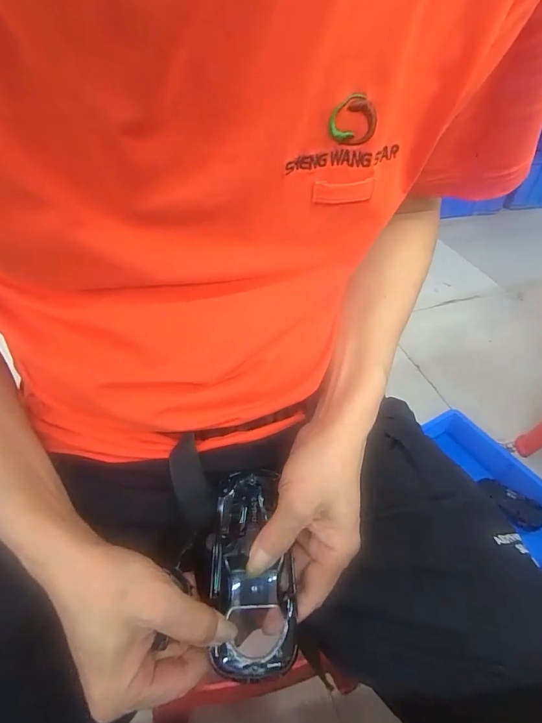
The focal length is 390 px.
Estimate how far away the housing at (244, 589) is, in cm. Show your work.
Edge pixels: (250, 472), (254, 682)
True size ≈ 15.8 cm
Apparent size = sqrt((254 - 250)^2 + (682 - 472)^2) = 210 px
Depth = focal length * true size / apparent size = 390 * 15.8 / 210 = 29.3 cm
